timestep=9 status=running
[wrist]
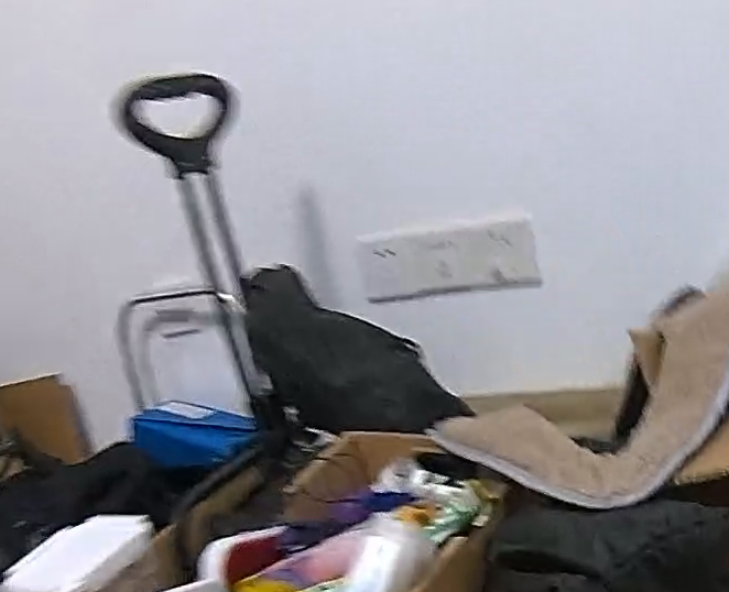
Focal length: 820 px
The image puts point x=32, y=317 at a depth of 1.54 m.
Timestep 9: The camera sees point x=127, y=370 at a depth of 1.45 m.
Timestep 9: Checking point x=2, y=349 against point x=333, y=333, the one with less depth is point x=333, y=333.
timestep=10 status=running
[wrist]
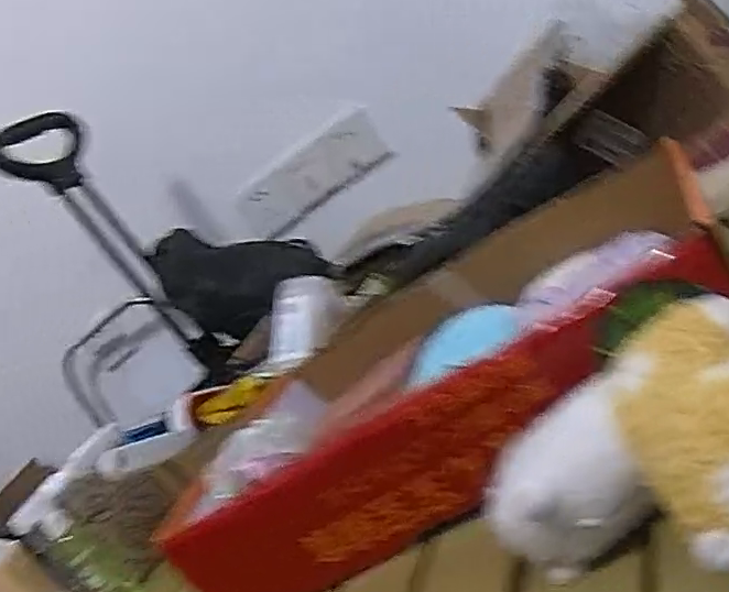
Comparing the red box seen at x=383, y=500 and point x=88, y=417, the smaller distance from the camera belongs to the red box seen at x=383, y=500.
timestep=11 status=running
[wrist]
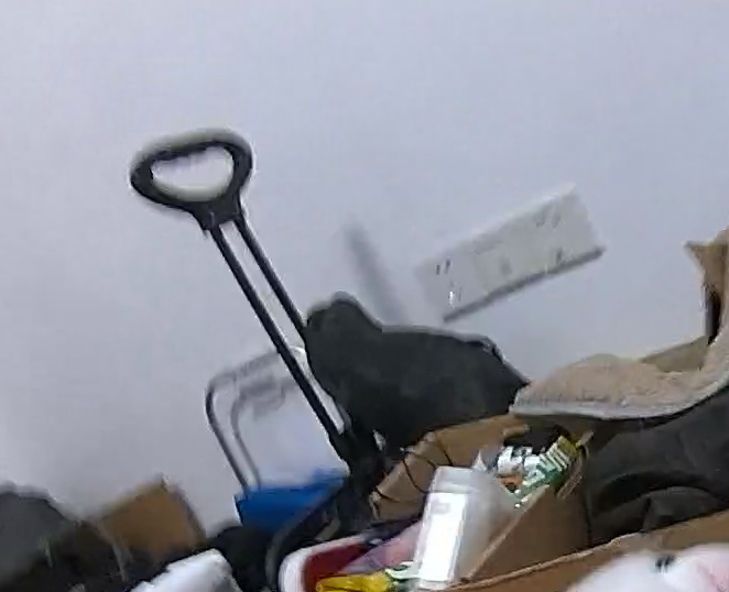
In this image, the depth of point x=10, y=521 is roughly 1.58 m.
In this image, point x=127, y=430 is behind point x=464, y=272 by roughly 0.47 m.
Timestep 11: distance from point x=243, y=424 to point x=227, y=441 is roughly 0.06 m
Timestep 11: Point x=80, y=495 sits 1.71 m from the camera.
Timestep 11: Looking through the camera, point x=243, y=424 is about 1.40 m away.
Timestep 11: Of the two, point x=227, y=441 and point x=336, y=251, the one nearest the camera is point x=336, y=251.
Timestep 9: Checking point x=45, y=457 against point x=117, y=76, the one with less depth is point x=117, y=76.
